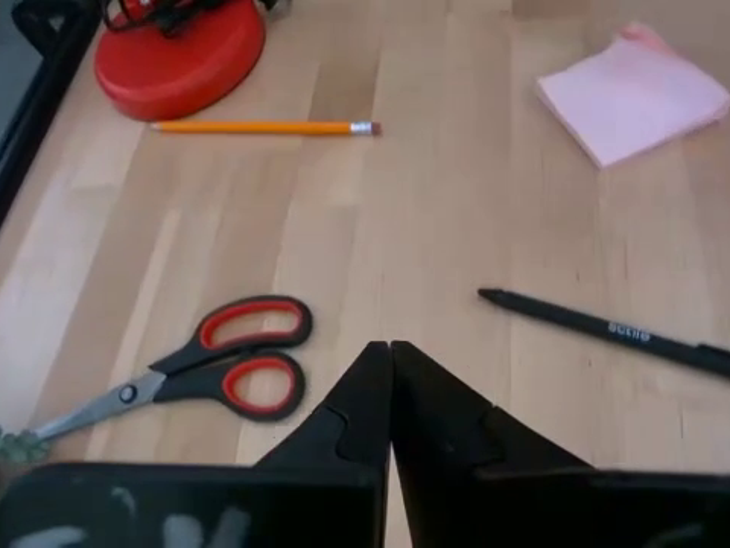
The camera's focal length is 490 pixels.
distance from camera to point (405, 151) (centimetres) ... 33.4
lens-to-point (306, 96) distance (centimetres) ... 37.3
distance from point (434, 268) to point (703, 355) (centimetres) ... 13.5
